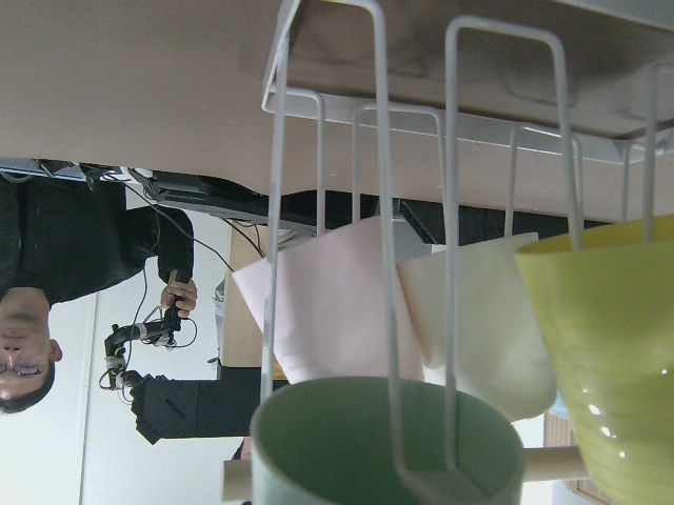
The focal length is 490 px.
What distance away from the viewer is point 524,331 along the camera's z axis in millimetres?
225

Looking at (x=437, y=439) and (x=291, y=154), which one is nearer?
(x=437, y=439)

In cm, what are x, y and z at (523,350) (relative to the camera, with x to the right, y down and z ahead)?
(8.6, 4.4, 22.5)

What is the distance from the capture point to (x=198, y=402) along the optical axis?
1088mm

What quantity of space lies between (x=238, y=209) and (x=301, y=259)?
345mm

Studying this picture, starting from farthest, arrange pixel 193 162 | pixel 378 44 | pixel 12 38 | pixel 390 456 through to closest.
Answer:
pixel 193 162 > pixel 12 38 > pixel 390 456 > pixel 378 44

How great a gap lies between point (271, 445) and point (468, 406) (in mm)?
66

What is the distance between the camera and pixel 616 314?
0.435 feet

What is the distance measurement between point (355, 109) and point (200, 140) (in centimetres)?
16.8

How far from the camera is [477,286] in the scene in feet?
0.73

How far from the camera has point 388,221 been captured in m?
0.16

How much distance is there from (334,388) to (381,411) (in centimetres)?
1.9

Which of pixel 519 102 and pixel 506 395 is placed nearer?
pixel 506 395

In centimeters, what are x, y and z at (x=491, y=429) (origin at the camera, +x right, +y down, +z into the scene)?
(4.8, 5.5, 15.3)

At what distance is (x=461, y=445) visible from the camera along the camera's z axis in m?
0.16

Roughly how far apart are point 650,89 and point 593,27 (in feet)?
0.12

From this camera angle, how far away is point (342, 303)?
0.20 m

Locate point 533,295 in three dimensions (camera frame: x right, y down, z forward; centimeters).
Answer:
(6.2, 1.3, 15.5)

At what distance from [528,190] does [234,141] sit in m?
0.28

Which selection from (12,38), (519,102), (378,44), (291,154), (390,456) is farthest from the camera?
(291,154)

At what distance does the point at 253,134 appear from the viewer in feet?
1.11

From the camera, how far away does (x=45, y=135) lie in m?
0.36
